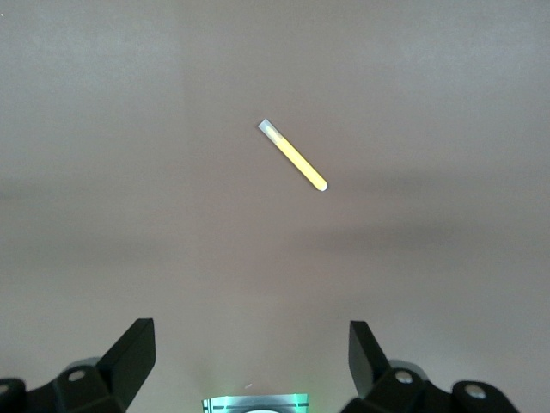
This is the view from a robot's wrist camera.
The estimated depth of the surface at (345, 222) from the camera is 51.1 cm.
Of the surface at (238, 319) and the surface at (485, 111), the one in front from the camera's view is the surface at (485, 111).
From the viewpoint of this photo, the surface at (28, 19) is 41.2 cm away.
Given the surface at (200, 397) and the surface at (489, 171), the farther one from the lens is the surface at (200, 397).
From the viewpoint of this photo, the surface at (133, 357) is 12.8 cm away.
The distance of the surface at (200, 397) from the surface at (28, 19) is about 63.9 cm.
